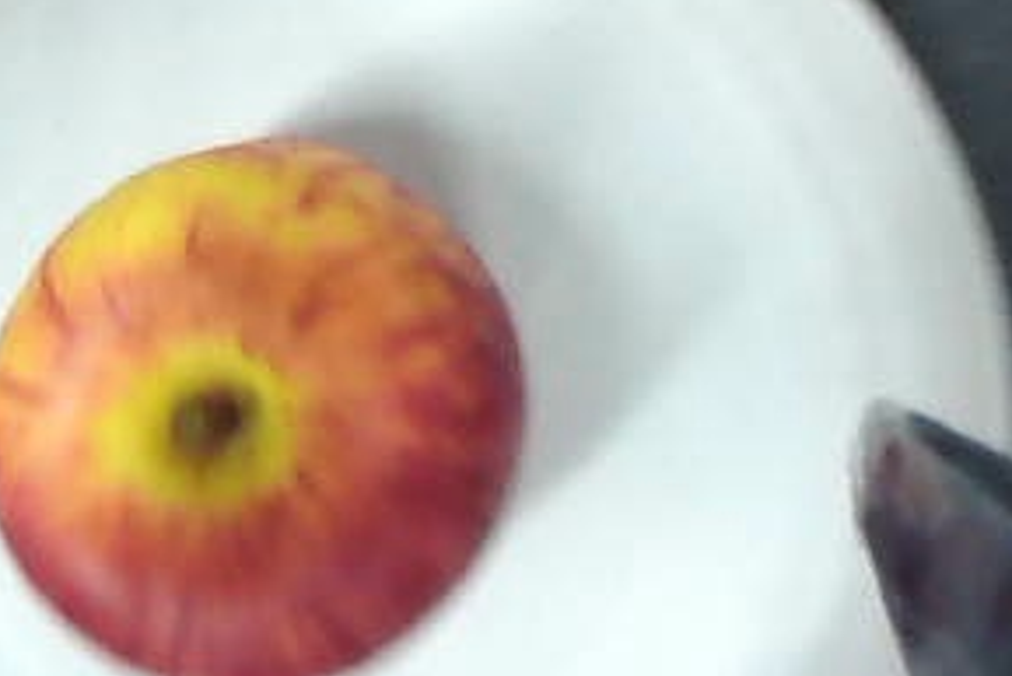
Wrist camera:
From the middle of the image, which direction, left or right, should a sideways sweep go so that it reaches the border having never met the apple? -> right
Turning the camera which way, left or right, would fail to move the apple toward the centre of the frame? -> right
